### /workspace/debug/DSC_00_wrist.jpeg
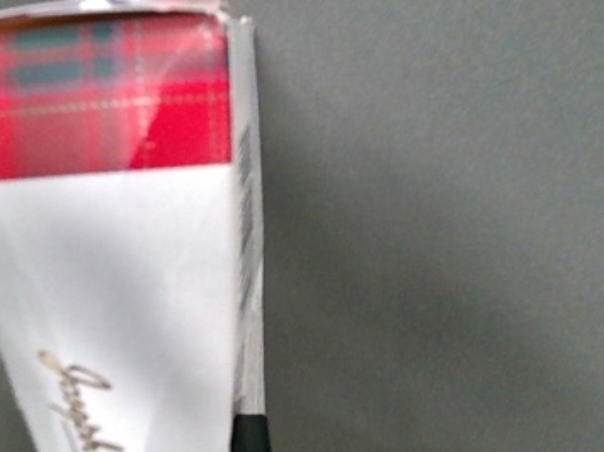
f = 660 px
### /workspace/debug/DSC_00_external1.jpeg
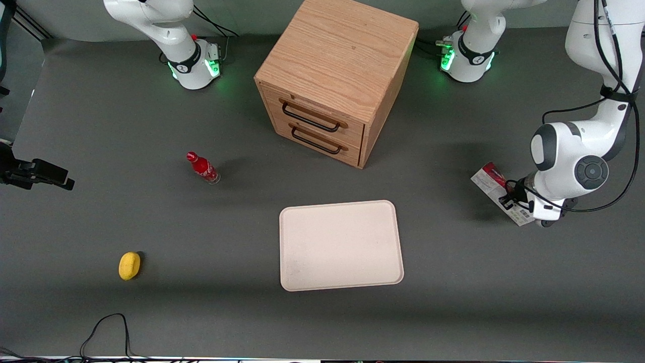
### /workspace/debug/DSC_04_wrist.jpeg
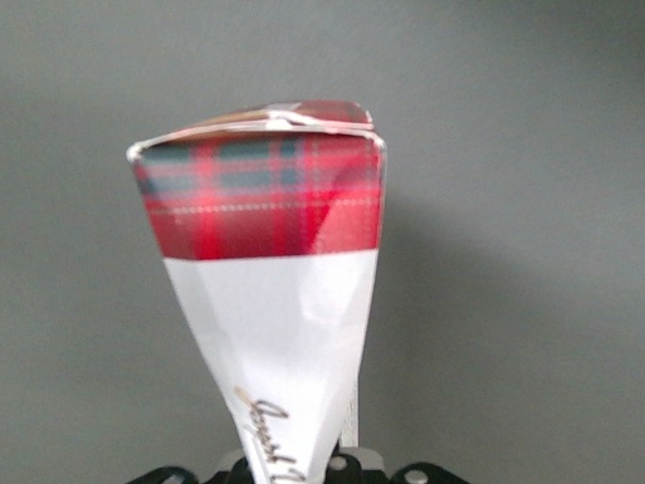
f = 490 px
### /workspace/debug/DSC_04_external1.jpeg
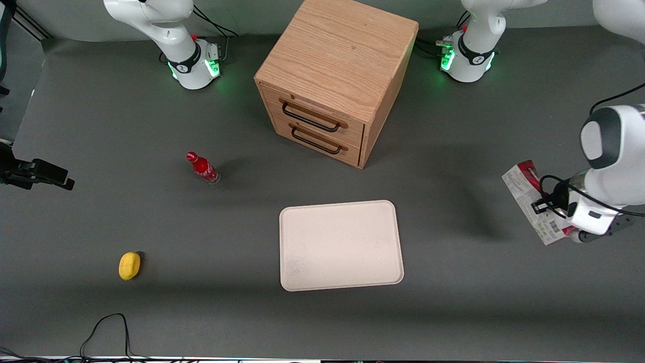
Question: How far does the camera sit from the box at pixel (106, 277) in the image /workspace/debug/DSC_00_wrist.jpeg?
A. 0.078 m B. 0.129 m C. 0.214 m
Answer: A. 0.078 m

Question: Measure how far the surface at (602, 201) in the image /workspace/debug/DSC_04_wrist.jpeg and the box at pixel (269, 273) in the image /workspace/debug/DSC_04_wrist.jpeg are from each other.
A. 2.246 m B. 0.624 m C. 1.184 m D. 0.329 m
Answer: D. 0.329 m

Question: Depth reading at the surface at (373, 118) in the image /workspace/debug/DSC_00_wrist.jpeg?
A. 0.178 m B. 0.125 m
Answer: A. 0.178 m

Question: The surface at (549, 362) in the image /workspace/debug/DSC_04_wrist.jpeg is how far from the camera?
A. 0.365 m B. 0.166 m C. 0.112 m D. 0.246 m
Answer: A. 0.365 m

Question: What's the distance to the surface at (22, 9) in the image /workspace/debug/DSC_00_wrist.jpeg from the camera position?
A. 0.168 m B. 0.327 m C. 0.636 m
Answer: A. 0.168 m

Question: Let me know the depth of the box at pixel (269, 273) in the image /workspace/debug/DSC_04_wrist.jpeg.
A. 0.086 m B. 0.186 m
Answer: A. 0.086 m

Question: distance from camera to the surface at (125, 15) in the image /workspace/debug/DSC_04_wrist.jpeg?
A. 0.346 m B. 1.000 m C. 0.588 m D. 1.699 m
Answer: A. 0.346 m

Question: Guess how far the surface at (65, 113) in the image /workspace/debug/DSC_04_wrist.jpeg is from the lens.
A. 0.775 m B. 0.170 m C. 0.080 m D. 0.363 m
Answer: D. 0.363 m

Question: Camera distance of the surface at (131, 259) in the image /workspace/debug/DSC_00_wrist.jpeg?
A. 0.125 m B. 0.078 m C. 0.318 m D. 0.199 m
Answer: B. 0.078 m

